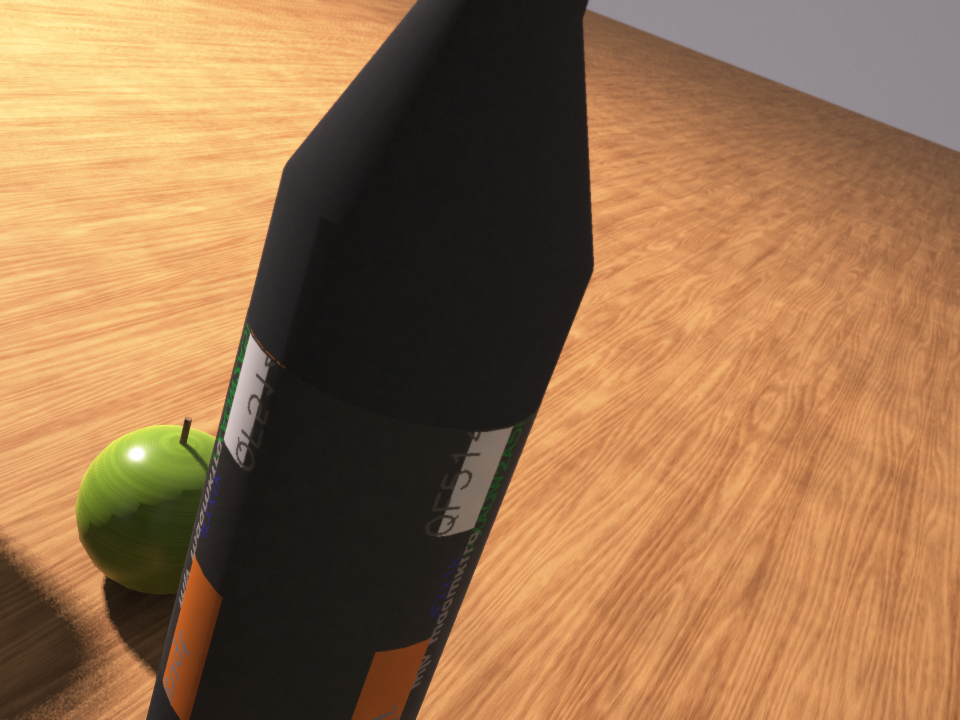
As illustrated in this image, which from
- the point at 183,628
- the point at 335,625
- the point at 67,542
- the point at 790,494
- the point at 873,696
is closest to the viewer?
the point at 335,625

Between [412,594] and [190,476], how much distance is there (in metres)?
0.128

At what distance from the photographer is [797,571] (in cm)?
52.5

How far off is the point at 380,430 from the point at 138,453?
15.7 centimetres

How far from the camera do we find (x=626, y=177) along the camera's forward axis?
1.322 meters

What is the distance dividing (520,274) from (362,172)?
0.039 m

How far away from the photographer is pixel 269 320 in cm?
22.2

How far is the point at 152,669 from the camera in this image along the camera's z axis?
32.8 centimetres

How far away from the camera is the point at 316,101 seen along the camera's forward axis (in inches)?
44.73

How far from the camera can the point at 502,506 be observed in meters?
0.489

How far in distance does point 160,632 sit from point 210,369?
196 millimetres

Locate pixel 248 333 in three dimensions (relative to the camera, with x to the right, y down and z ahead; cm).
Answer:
(-5.4, -0.6, 23.2)

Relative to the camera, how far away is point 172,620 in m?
0.272

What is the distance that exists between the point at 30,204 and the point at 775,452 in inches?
19.90

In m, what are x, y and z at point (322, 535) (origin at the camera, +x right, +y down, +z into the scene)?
(-0.036, 0.040, 0.228)

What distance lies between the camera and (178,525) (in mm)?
331

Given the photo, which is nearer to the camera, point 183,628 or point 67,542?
point 183,628

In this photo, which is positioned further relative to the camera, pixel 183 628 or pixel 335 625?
pixel 183 628

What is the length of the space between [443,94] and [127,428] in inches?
11.79

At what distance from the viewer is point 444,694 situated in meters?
0.361

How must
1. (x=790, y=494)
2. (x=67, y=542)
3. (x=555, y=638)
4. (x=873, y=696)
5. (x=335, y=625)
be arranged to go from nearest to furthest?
(x=335, y=625)
(x=67, y=542)
(x=555, y=638)
(x=873, y=696)
(x=790, y=494)

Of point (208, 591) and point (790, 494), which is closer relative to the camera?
point (208, 591)

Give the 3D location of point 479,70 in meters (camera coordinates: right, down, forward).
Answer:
(0.000, -0.058, 0.200)
